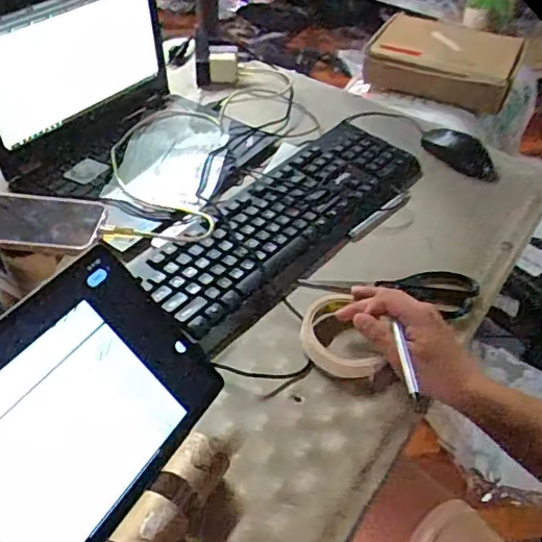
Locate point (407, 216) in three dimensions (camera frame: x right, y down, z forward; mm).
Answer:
(177, -71, 751)

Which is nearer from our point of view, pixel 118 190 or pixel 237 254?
pixel 237 254

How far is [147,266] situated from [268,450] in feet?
0.82

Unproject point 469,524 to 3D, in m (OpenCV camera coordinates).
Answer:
(0.226, 0.288, 0.657)

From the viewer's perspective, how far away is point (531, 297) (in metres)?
1.63

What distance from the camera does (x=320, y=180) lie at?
29.92 inches

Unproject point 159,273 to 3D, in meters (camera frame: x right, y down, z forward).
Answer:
(-0.121, 0.003, 0.629)

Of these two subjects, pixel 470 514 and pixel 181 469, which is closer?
pixel 181 469

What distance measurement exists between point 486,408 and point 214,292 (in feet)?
0.95

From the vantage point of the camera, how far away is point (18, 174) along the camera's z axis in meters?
0.77

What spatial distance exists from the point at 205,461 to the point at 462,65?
2.978ft

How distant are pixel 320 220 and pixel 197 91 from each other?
1.342 ft

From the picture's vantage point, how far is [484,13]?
8.451 ft

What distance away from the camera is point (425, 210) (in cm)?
76.4

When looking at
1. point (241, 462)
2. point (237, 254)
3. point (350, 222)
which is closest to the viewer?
point (241, 462)

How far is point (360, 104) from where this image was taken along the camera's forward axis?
3.128 feet

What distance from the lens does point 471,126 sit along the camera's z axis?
1.14 m

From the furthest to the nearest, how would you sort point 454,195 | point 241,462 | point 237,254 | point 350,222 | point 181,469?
point 454,195 > point 350,222 > point 237,254 > point 241,462 > point 181,469

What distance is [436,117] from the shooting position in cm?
109.3

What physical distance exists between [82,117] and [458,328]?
59.3 centimetres

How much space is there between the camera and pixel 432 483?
1.30m

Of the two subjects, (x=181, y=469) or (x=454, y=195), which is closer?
(x=181, y=469)

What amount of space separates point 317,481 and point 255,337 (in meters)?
0.17
